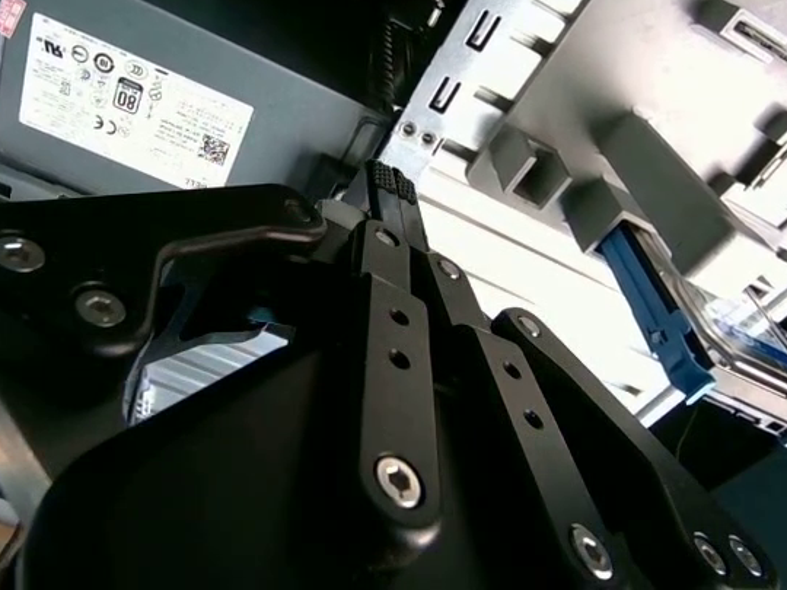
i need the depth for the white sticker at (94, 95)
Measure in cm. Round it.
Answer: Approximately 20 centimeters.
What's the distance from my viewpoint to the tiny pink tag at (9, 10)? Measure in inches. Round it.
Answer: Approximately 7 inches.
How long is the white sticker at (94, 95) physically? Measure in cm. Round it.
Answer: Approximately 8 centimeters.
